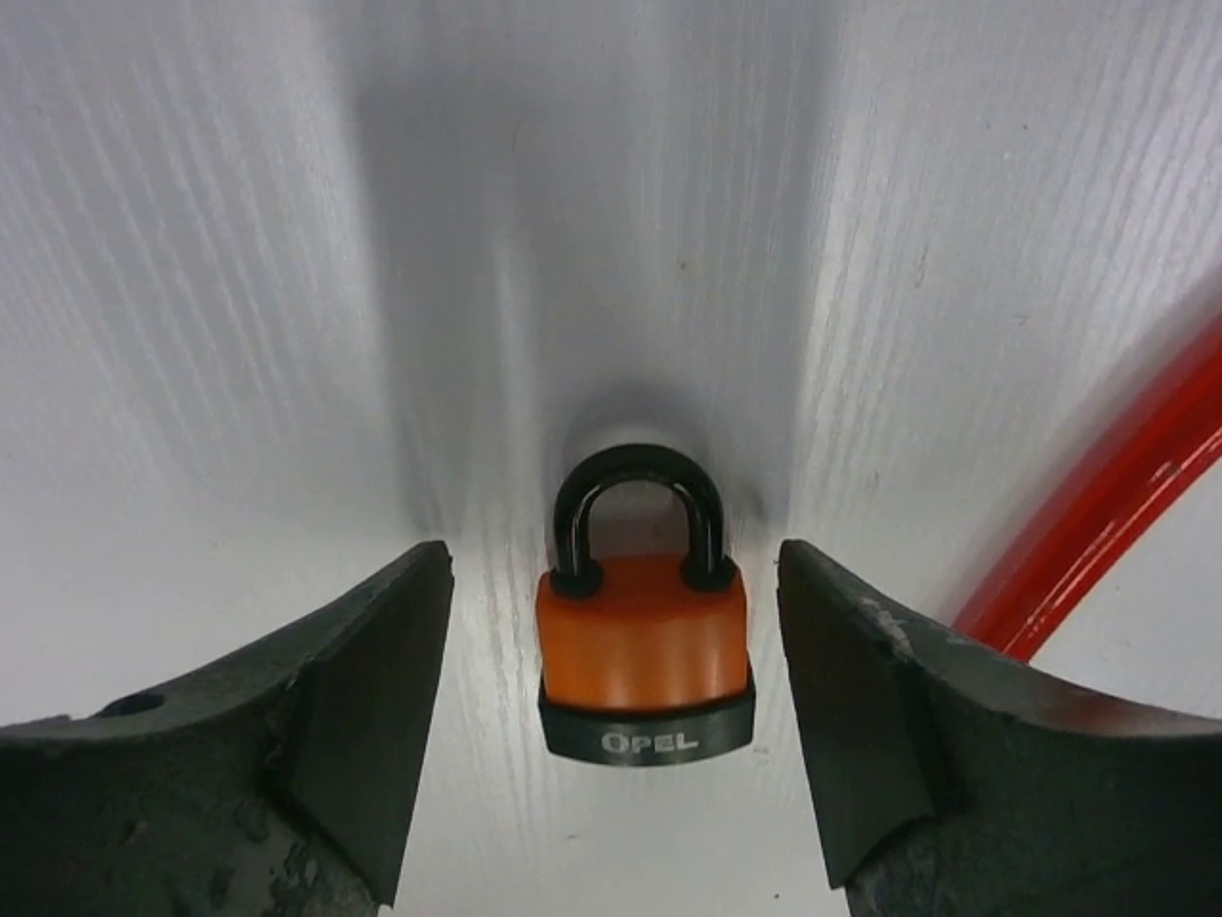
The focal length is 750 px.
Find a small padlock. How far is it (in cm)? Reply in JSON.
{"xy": [646, 686], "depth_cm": 14.7}
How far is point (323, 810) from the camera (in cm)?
8.5
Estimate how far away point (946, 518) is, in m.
0.149
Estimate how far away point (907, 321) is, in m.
0.124
